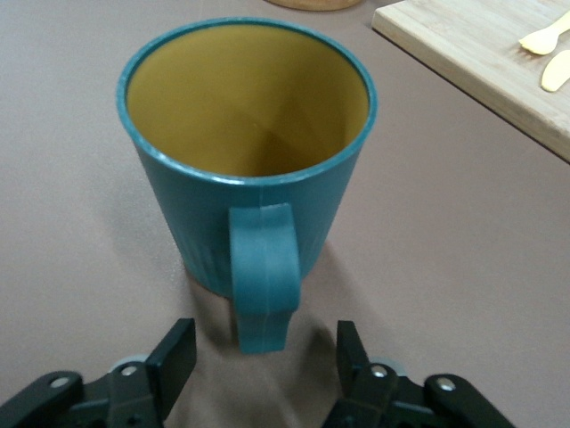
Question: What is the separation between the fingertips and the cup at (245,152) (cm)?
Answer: About 9.9 cm.

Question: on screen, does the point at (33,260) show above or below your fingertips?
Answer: Above.

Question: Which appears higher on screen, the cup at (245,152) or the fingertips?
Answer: The cup at (245,152).

